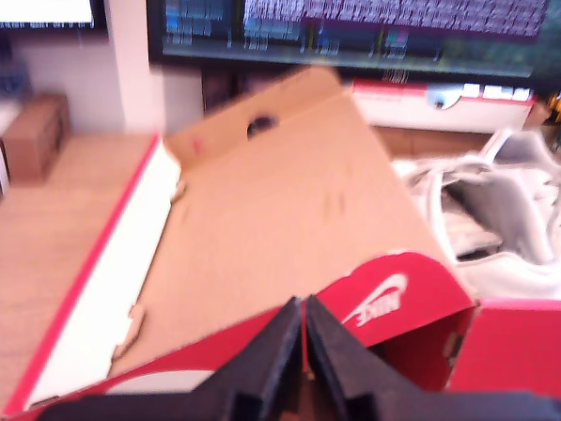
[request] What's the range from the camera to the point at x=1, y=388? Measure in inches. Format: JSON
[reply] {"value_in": 9.8}
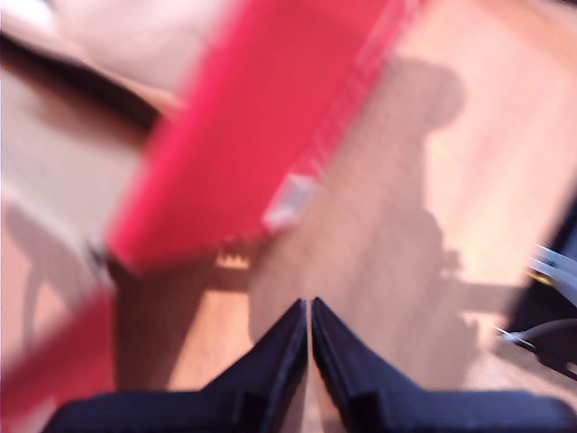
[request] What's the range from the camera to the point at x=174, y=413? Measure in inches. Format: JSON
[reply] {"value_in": 2.1}
